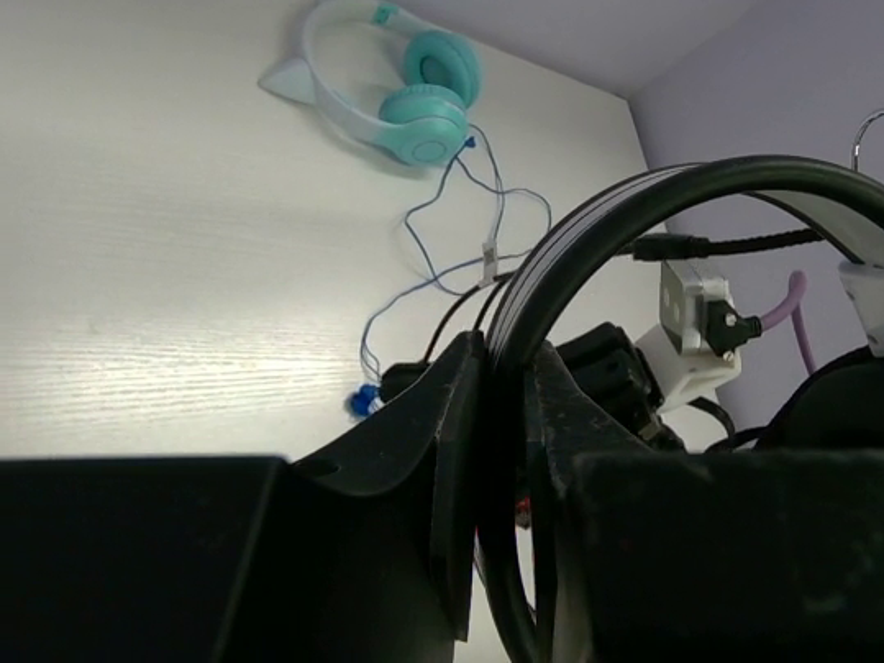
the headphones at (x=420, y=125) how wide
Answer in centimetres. 16.9cm
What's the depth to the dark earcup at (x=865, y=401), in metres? 0.174m
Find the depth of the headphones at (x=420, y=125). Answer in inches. 23.7in
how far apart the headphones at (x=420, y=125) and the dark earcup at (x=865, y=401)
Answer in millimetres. 502mm
